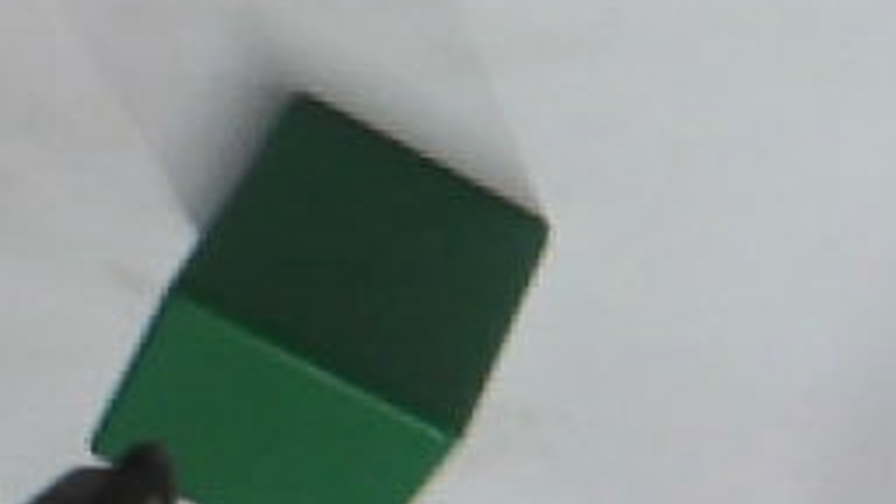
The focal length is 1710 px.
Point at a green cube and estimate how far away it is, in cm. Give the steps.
Pixel: (323, 337)
Edge pixels: (188, 266), (470, 414)
Size in the image = √((470 - 188)² + (414 - 266)²) = 318 px
Actual size ≈ 4.5 cm
Depth = focal length · actual size / size in the image = 1710 · 4.5 / 318 = 24.2 cm
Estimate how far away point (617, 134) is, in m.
0.26
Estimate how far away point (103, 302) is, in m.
0.32
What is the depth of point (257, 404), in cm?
24.9
